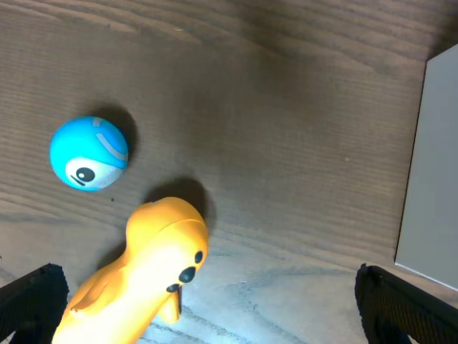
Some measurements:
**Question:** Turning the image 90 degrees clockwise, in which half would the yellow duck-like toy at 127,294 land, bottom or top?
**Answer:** top

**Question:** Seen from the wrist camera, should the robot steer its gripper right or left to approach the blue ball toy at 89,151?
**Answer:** left

